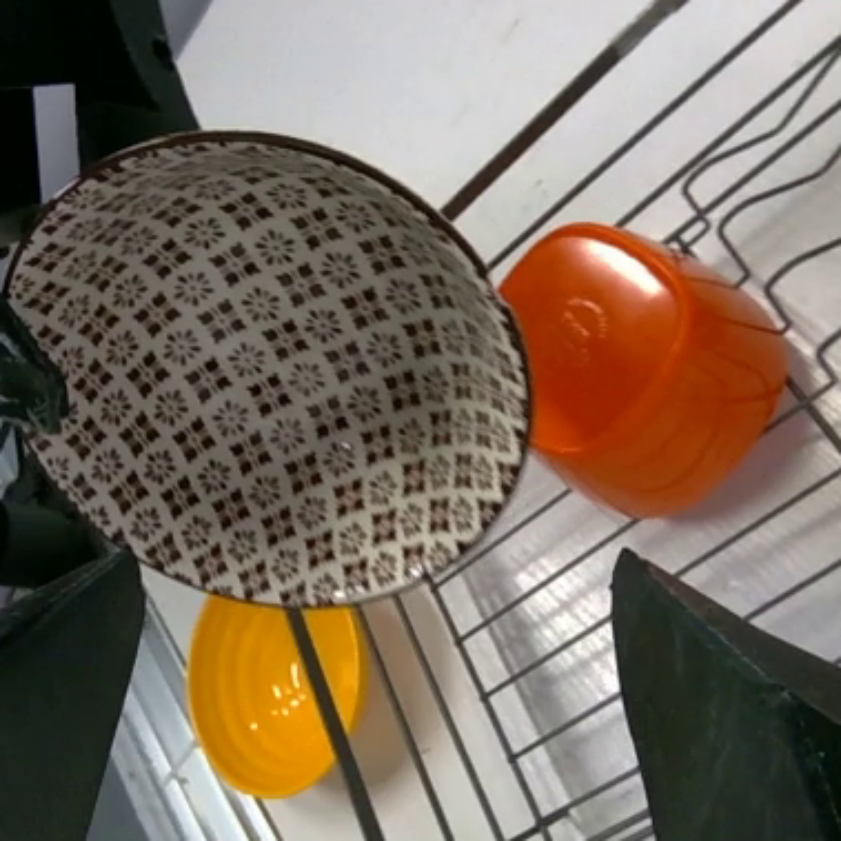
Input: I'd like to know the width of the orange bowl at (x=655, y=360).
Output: 11.9 centimetres
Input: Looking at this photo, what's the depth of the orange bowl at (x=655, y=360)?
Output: 30.7 centimetres
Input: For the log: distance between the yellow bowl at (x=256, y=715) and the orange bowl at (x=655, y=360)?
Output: 30.8 centimetres
